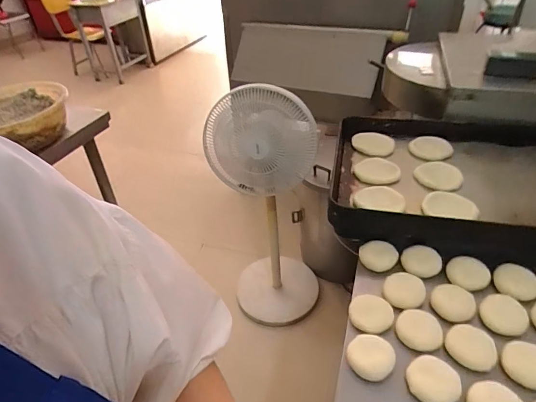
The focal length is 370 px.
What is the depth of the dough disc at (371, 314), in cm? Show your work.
Edges: (348, 314), (394, 314)
Physical size ≈ 7.6 cm
Size in pixels = 394 - 348 = 46 px
Distance = focal length × physical size / size in pixels = 370 × 7.6 / 46 = 61.1 cm
